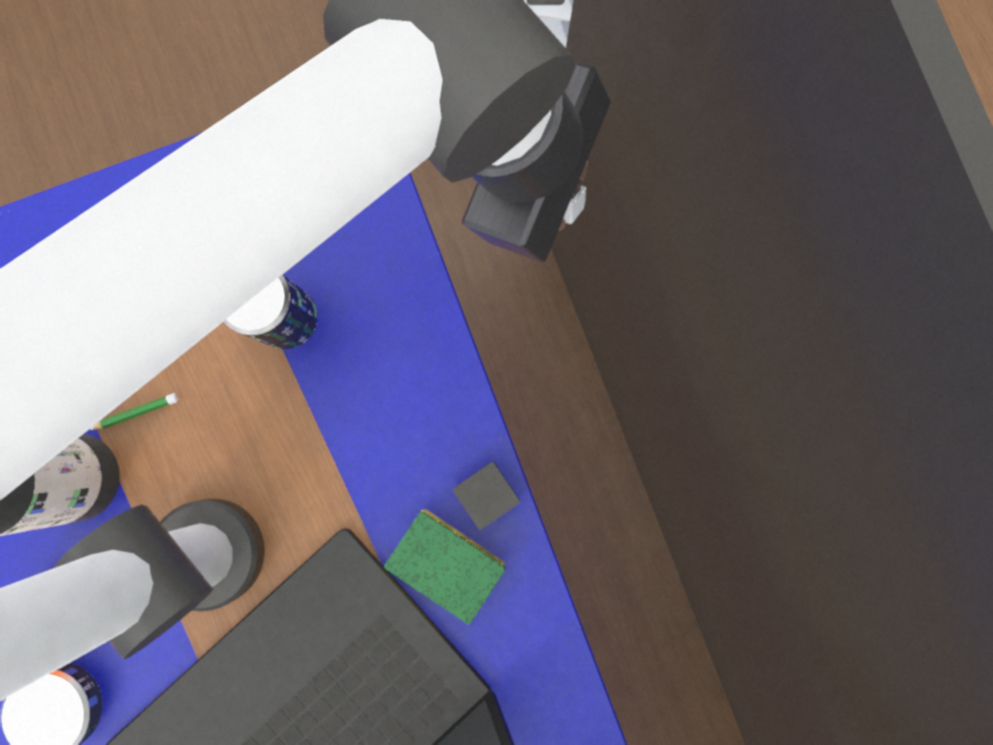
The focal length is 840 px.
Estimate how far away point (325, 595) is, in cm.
82.6
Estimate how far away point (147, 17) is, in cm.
184.3
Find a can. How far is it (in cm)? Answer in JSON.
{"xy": [277, 315], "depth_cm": 73.9}
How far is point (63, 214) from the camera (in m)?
0.874
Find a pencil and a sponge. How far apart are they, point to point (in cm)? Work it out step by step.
Pencil: at (136, 411), depth: about 84.6 cm
Sponge: at (445, 566), depth: about 80.4 cm
Gap in the image plane: about 34.6 cm
Depth gap = 84.6 - 80.4 = 4.2 cm
Total distance = sqrt(gap in the image plane^2 + depth gap^2) = sqrt(34.6^2 + 4.2^2) = 34.9 cm
